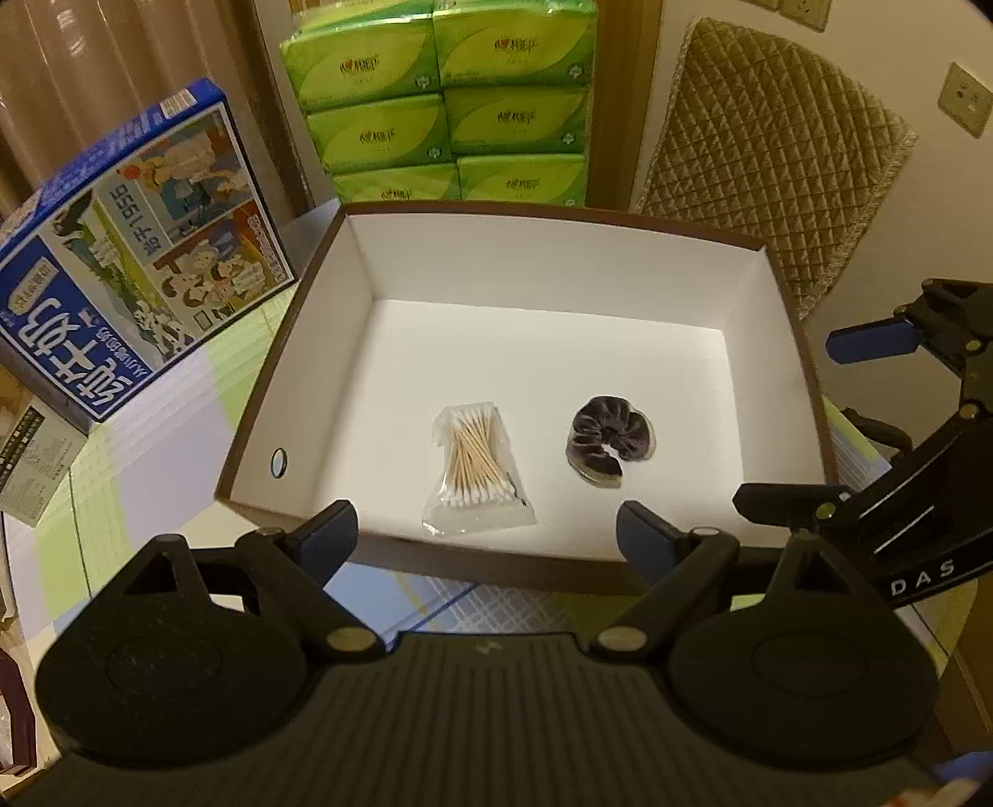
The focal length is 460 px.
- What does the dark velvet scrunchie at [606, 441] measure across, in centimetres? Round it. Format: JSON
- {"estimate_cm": 6}
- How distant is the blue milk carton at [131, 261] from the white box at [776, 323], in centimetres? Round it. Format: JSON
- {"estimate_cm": 53}
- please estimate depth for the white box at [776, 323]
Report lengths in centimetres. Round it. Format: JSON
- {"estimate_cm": 29}
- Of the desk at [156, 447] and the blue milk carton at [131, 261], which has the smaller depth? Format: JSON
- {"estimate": "blue milk carton"}
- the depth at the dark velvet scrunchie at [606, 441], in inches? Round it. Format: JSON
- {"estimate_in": 13}
